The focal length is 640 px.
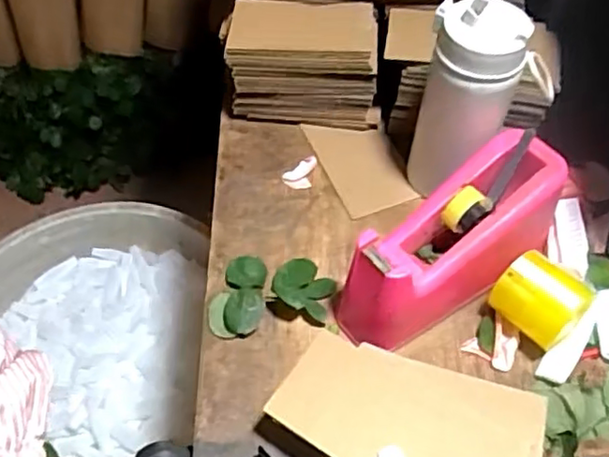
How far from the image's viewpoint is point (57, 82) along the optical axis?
1449mm

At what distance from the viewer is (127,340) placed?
3.552ft

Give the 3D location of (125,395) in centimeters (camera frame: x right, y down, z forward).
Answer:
(-28.0, 26.1, 100.2)

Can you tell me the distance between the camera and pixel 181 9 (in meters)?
1.406

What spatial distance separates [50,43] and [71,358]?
2.542ft

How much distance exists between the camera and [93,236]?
3.839 ft

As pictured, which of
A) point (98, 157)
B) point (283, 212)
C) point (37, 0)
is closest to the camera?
point (283, 212)

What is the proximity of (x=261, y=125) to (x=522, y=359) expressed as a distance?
0.345 metres

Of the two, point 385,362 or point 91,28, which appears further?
point 91,28

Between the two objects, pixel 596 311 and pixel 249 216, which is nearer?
pixel 596 311

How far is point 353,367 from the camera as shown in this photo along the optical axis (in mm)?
477

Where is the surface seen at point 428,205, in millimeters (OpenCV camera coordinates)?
(100, -18, 516)

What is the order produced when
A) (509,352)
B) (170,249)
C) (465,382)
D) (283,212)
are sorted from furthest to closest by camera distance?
1. (170,249)
2. (283,212)
3. (509,352)
4. (465,382)

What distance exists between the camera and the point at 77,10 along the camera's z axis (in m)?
1.427

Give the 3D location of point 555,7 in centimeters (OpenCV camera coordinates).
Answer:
(24.0, -21.1, 61.4)

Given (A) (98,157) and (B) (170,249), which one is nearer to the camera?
(B) (170,249)

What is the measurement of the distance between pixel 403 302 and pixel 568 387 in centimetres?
14.9

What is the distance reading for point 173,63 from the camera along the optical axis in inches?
57.89

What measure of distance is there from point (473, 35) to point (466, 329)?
240 millimetres

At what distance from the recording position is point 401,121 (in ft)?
2.159

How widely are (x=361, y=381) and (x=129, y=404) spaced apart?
0.631m

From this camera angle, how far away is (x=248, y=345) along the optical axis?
1.760 ft

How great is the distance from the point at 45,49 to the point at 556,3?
120.7 centimetres
